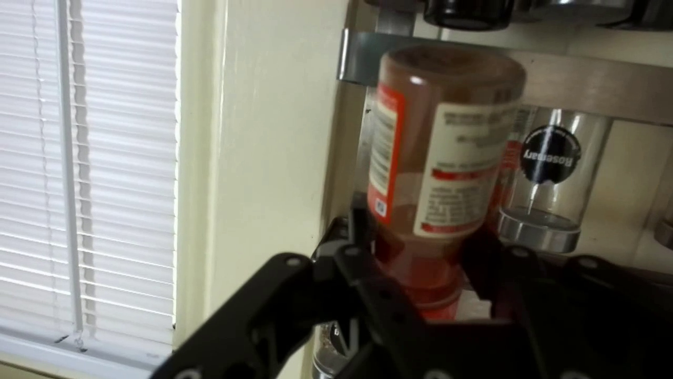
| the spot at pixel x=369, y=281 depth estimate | 10 cm |
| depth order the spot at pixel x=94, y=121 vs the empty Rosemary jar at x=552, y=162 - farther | the spot at pixel x=94, y=121 |
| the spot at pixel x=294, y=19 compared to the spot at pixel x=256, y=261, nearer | the spot at pixel x=294, y=19 |
